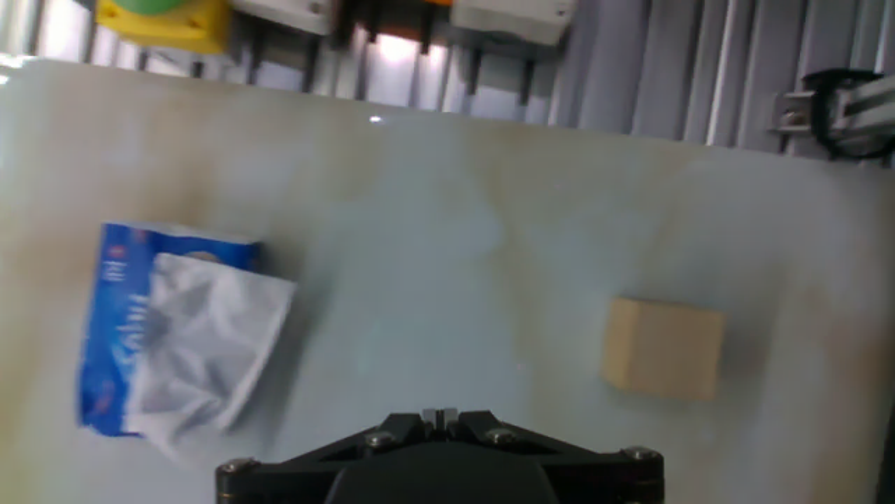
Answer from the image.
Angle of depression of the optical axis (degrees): 88 degrees
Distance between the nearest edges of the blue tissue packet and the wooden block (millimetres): 248 millimeters
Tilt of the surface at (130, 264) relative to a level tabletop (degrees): 9 degrees
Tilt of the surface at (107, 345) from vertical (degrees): 65 degrees
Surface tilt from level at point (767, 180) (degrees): 0 degrees
